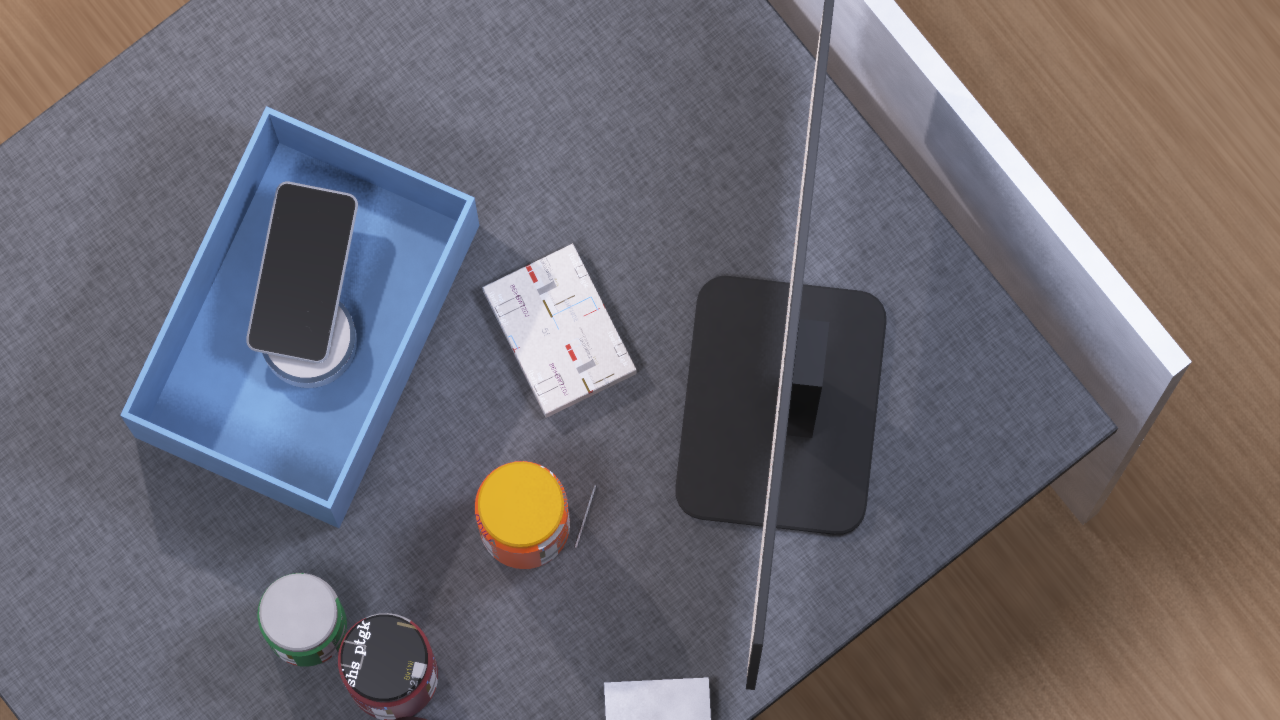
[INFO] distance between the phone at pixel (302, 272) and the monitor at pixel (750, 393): 41 centimeters
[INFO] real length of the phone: 15 centimeters
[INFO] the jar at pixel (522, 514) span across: 8 centimeters
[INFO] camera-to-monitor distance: 436 centimeters
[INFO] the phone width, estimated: 7 centimeters
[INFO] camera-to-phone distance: 433 centimeters
